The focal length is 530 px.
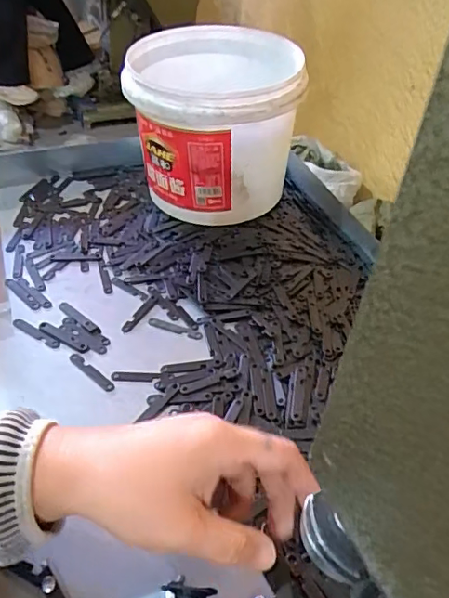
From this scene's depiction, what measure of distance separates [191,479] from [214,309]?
9.76 inches

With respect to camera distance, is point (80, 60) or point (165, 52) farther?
point (80, 60)

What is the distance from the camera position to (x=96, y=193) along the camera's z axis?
2.061 ft

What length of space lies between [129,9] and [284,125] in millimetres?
2033

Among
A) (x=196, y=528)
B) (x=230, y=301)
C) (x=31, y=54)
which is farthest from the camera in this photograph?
(x=31, y=54)

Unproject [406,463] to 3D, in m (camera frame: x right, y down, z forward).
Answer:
(0.032, 0.029, 0.093)

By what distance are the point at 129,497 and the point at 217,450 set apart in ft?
0.159

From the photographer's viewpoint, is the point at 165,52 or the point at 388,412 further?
the point at 165,52

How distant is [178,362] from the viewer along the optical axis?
17.88 inches

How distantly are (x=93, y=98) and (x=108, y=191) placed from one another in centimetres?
196.3

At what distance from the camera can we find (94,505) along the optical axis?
0.262 metres

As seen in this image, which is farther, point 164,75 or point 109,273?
point 164,75

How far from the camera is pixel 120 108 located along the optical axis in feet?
7.509

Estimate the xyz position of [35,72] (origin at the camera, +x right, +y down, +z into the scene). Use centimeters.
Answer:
(-80.5, -96.5, 225.1)

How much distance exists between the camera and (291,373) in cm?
44.3

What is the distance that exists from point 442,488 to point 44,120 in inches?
99.05

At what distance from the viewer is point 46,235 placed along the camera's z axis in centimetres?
56.7

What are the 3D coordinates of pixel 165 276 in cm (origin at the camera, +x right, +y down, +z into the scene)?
(-5.9, -2.3, 53.4)

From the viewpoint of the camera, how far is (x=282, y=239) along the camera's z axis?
0.572 metres

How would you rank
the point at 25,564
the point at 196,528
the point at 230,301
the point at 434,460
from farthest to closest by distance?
the point at 230,301, the point at 25,564, the point at 196,528, the point at 434,460

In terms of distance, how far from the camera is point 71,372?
1.452 feet

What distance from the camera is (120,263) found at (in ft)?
1.778

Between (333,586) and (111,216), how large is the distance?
1.423 ft
